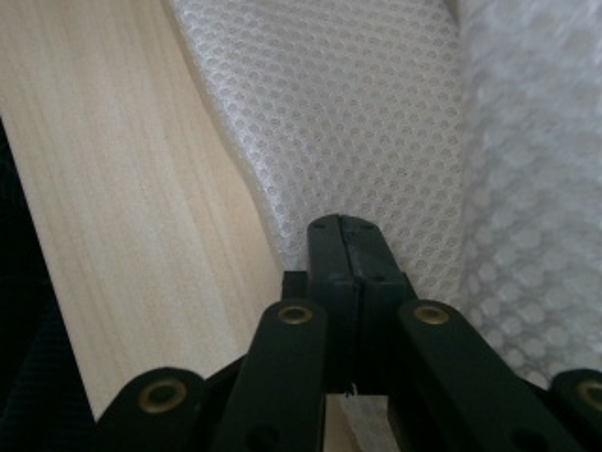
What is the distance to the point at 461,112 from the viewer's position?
10.3cm

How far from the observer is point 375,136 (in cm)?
10.3

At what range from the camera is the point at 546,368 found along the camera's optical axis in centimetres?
9.3

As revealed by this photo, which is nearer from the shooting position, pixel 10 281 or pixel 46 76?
pixel 46 76

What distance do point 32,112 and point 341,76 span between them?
93 millimetres

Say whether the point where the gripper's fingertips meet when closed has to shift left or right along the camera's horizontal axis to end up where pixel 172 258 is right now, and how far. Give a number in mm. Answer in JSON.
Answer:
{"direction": "left", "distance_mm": 46}

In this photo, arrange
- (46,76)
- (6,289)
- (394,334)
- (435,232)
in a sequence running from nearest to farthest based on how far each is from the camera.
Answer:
(394,334)
(435,232)
(46,76)
(6,289)

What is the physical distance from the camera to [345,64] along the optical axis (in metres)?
0.105

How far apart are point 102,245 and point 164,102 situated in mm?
46

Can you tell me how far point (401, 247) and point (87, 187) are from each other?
9.1 centimetres

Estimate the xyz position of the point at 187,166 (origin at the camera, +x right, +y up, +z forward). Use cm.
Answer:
(-3.3, 1.7, 11.9)

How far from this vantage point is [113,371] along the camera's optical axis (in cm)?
11.3

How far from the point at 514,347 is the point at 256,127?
0.082m

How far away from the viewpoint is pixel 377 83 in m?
0.104

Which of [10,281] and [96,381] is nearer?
[96,381]

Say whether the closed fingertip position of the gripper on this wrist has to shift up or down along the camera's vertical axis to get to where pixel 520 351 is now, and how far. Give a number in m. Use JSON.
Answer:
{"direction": "down", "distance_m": 0.023}

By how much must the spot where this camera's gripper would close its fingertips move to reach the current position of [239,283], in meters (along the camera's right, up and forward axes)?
(-0.027, -0.010, 0.002)

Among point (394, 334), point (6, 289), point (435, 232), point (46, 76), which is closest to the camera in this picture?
point (394, 334)

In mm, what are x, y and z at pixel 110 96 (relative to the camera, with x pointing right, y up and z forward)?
(-57, 39, 123)

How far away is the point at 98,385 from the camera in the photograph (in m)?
0.112

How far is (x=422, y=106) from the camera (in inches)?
4.08

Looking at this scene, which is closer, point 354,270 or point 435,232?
point 354,270

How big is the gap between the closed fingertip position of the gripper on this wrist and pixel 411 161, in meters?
0.031

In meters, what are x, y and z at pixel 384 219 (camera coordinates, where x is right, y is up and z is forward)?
(0.021, 0.002, 0.101)

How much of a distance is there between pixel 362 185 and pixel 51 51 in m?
0.105

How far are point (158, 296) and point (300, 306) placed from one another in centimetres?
6.6

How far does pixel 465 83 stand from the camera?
0.102m
